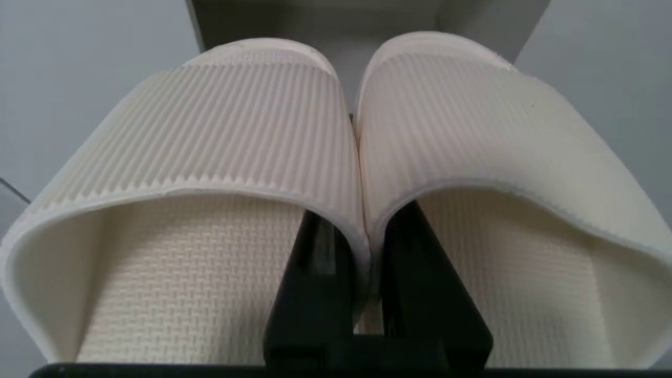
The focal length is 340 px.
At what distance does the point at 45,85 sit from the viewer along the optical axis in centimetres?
26.4

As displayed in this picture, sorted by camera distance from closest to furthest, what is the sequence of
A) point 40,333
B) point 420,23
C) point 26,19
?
point 40,333, point 26,19, point 420,23

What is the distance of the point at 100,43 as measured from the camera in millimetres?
239

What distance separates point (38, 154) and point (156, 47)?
0.618 feet

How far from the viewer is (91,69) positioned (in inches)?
10.04

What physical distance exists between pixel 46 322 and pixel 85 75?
0.23m

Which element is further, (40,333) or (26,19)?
(26,19)

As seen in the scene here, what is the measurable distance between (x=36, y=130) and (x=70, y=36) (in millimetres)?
117

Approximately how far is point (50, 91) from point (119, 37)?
86 millimetres

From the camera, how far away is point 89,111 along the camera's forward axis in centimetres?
28.6

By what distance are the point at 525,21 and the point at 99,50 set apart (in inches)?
11.79

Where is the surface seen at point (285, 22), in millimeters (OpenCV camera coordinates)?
(-68, -236, 485)

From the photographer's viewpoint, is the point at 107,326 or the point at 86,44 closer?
the point at 107,326

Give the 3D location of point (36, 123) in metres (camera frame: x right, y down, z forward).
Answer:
(-0.256, -0.056, 0.293)

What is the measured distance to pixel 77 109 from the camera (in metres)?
0.28

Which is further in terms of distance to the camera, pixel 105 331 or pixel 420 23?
pixel 420 23

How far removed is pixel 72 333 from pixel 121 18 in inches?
8.11

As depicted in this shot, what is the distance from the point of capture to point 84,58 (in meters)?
0.25

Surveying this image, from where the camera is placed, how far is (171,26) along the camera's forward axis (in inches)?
9.12

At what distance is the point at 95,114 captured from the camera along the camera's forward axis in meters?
0.29

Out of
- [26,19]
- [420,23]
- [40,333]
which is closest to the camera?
[40,333]

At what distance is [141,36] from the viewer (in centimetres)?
23.6

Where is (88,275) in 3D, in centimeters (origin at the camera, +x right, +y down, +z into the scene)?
(-8.5, 3.1, 11.9)
